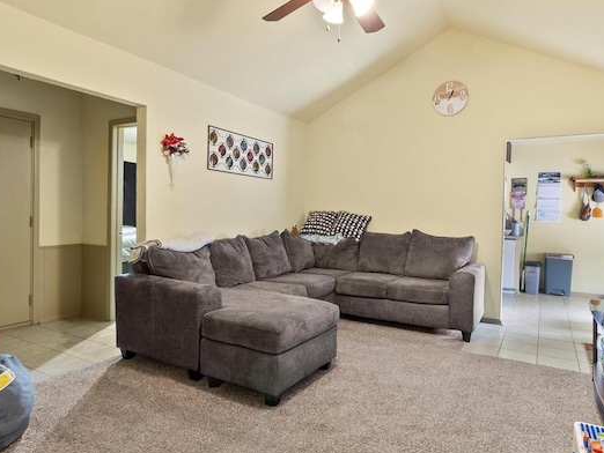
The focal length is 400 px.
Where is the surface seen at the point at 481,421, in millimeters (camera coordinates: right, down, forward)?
(1019, 1103, 2307)

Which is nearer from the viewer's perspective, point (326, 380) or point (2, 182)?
point (326, 380)

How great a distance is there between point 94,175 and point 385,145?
135 inches

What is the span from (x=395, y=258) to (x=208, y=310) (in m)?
2.57

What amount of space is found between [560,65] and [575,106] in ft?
1.49

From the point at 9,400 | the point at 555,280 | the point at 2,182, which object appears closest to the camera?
the point at 9,400

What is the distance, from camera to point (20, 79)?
13.1ft

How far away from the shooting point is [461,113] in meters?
4.59

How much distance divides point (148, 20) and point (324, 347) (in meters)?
2.70

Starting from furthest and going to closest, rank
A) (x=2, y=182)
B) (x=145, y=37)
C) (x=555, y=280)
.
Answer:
(x=555, y=280)
(x=2, y=182)
(x=145, y=37)

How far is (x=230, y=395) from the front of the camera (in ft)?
8.45

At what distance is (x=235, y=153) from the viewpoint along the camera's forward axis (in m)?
4.40

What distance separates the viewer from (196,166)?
12.9 ft

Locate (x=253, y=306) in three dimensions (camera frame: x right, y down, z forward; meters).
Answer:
(-0.33, 0.56, 2.82)

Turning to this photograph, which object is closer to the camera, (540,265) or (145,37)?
(145,37)

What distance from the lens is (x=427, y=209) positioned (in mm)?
4837

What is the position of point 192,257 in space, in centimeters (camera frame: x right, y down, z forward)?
(-90, 25, 335)

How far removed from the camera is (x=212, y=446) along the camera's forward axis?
6.58 ft

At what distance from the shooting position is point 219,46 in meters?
3.51

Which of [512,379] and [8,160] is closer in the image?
[512,379]

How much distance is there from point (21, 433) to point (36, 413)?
259 millimetres

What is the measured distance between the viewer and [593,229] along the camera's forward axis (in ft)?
19.6

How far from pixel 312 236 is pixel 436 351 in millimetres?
2215
